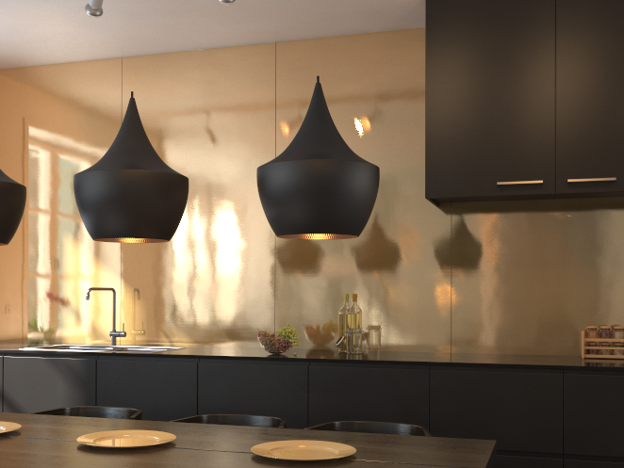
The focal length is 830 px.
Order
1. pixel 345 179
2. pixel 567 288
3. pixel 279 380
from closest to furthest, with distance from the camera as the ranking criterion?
pixel 345 179 → pixel 279 380 → pixel 567 288

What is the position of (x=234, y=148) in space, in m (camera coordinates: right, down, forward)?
(-0.49, -0.54, 5.28)

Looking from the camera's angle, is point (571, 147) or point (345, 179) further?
point (571, 147)

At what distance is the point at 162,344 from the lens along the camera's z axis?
5319mm

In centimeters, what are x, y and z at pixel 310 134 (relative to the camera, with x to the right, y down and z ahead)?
(-1, -32, 275)

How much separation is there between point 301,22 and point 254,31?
0.33 metres

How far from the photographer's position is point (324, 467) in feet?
8.39

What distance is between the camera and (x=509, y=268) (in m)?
4.76

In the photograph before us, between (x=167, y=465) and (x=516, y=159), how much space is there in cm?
257

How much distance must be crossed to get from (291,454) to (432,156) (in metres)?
2.16

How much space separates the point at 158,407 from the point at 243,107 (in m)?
1.95

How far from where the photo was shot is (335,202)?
8.64 feet

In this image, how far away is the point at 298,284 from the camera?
5095 millimetres

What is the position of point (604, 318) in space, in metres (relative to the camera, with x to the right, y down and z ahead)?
(1.59, 0.47, 4.60)

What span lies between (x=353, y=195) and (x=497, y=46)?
2103 mm

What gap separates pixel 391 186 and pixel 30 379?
2409 millimetres

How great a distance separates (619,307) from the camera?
4585 millimetres

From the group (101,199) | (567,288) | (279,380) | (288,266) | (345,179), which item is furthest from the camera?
(288,266)

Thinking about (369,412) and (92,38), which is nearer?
(369,412)

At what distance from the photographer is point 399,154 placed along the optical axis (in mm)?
4983

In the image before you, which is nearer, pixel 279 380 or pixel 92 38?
pixel 279 380

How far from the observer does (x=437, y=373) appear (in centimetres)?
413

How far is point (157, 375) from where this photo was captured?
455 centimetres
